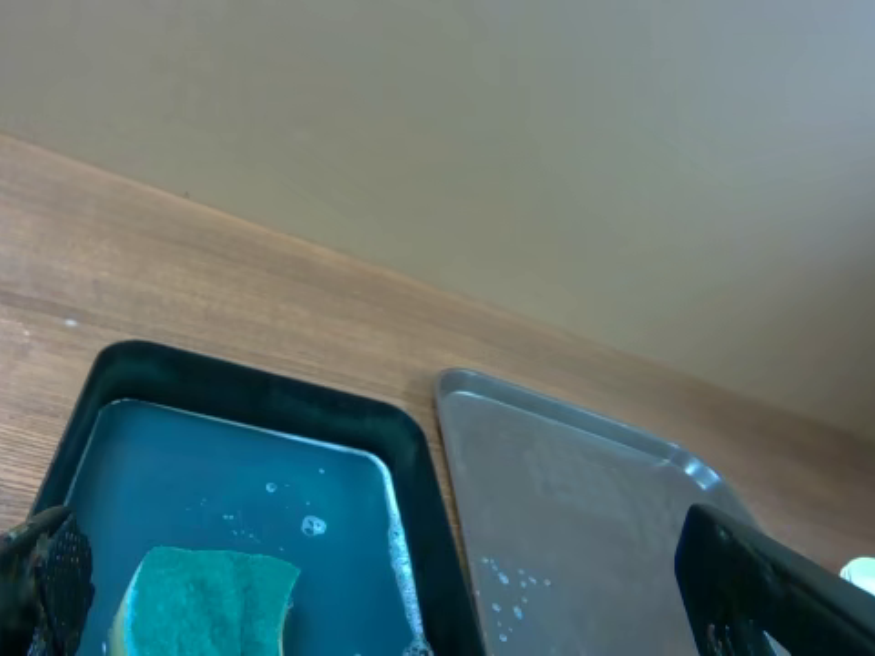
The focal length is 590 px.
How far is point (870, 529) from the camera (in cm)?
63.8
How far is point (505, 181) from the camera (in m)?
0.612
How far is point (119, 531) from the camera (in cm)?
26.7
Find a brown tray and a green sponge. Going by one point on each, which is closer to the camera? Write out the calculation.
Brown tray: pixel (584, 511), depth ≈ 43.2 cm
Green sponge: pixel (210, 596), depth ≈ 22.9 cm
Comparison: 22.9 < 43.2
Closer to the camera: green sponge
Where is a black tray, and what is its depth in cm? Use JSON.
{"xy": [265, 387], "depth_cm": 34.1}
